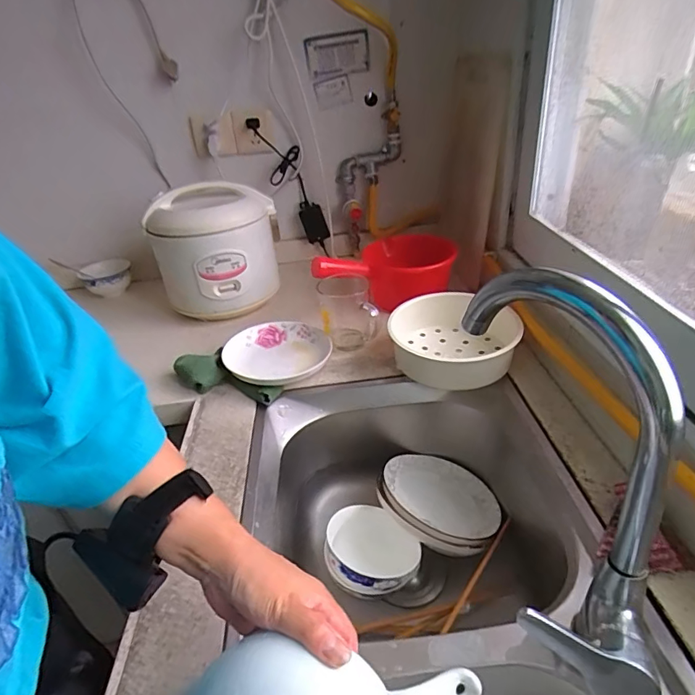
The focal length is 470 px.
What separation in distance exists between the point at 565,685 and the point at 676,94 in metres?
0.826

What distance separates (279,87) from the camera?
943mm

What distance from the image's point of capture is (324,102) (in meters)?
0.969

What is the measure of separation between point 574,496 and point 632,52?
1.664ft

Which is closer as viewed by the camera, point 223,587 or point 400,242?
point 223,587

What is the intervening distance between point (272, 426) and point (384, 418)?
0.200 m

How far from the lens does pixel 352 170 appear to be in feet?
3.367

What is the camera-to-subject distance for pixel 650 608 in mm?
402

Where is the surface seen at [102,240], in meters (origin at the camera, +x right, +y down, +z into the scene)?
(-0.546, -0.239, 1.041)

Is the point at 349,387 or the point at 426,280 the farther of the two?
the point at 426,280

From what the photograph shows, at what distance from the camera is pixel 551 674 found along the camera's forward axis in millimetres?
390

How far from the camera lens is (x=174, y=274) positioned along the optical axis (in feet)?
2.811

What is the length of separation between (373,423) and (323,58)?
0.755m

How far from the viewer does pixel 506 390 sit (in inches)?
27.11

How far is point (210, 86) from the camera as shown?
3.050 ft

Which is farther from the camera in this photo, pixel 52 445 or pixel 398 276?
pixel 398 276

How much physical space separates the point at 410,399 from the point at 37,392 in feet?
1.689

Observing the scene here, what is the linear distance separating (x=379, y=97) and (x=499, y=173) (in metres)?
0.384

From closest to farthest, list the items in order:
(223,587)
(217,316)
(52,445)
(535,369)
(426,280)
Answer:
1. (52,445)
2. (223,587)
3. (535,369)
4. (426,280)
5. (217,316)

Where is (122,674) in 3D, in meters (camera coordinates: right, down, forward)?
(-0.192, 0.280, 0.399)

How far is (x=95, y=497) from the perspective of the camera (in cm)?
33.3

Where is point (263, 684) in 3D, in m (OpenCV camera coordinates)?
(-0.051, 0.205, 0.284)

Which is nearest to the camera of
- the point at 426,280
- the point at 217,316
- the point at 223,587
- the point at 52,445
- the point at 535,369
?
the point at 52,445
